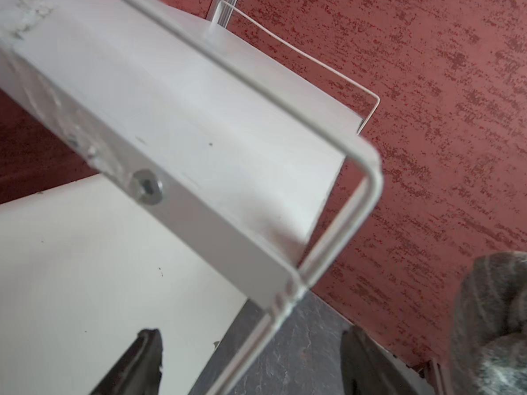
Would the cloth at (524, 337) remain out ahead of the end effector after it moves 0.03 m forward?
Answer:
yes
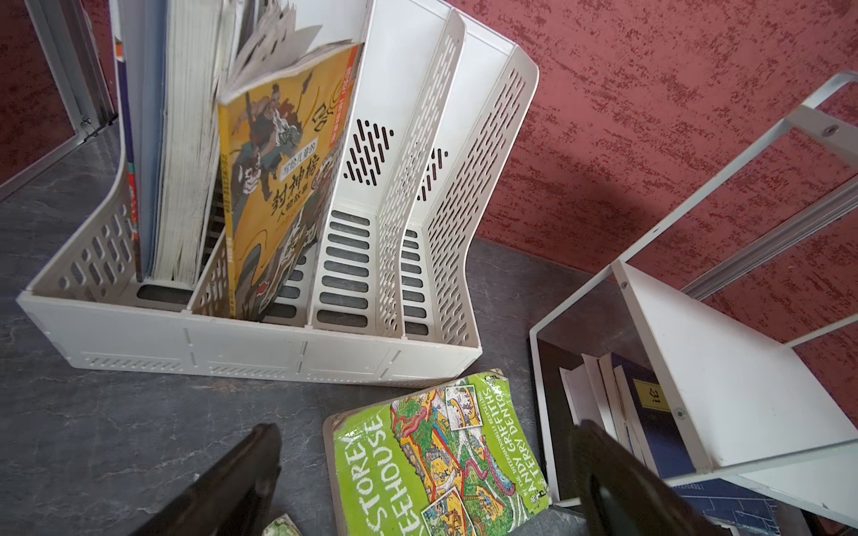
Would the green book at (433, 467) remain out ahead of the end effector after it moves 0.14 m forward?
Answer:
no
